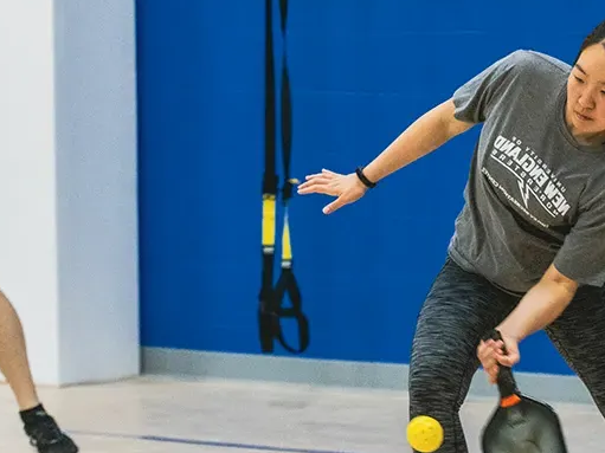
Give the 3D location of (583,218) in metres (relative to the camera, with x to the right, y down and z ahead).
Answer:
(0.64, -0.02, 9.00)

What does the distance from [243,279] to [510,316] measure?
696 cm

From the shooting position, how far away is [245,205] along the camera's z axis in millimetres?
15896

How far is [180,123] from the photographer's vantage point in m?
16.1

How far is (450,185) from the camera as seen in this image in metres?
15.1

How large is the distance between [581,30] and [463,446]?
558cm

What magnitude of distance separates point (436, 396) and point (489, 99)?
745mm

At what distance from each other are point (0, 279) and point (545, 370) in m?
2.35

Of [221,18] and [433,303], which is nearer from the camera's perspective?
[433,303]

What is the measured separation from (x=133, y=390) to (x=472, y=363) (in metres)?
6.52

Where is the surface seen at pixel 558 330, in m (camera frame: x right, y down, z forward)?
(0.62, 0.25, 9.56)

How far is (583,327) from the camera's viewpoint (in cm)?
948

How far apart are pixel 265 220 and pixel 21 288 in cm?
143

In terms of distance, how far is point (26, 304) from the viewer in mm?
15762

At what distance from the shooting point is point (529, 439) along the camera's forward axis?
895 centimetres

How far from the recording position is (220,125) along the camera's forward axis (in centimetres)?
1595

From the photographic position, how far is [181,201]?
1617 cm

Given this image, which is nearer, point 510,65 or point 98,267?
point 510,65

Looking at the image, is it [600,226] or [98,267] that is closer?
[600,226]

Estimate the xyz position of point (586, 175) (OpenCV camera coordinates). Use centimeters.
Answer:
(65, -12, 898)

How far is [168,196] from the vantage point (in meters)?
16.2
